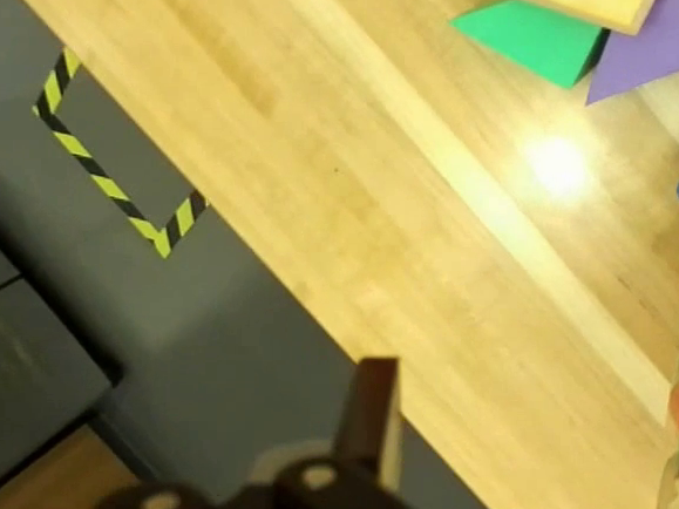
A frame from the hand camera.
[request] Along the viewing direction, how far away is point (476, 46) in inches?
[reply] 19.2 inches
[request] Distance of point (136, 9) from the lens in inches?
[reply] 24.2 inches
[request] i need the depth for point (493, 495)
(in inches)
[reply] 25.3 inches
